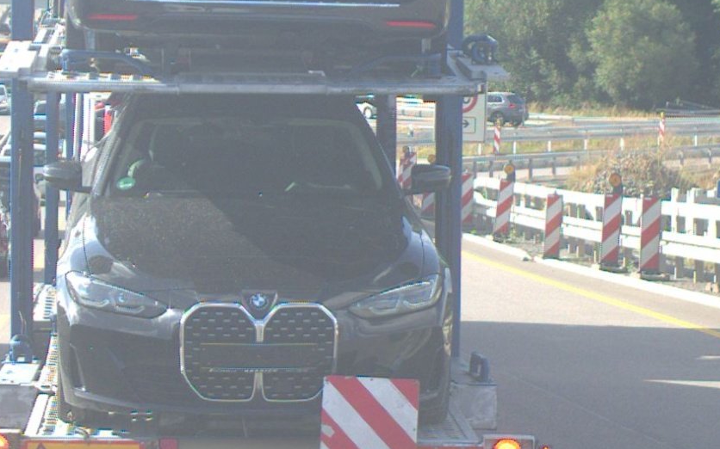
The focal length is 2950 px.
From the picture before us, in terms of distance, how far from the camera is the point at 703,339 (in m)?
29.1

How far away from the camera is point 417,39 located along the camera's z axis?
1350 centimetres

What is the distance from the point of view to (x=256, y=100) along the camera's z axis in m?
13.8

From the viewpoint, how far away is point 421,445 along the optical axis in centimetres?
1281

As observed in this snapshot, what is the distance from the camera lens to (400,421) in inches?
508

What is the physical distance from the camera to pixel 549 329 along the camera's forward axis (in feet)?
101

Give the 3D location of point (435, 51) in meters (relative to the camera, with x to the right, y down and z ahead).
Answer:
(0.36, -0.82, 14.09)

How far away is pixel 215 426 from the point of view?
14657 millimetres

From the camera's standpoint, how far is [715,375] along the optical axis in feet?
77.9

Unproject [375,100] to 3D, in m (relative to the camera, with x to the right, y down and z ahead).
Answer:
(0.07, -0.58, 13.77)

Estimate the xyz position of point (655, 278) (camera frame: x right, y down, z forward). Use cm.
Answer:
(416, 75, 4185)

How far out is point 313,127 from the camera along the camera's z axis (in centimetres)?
1491
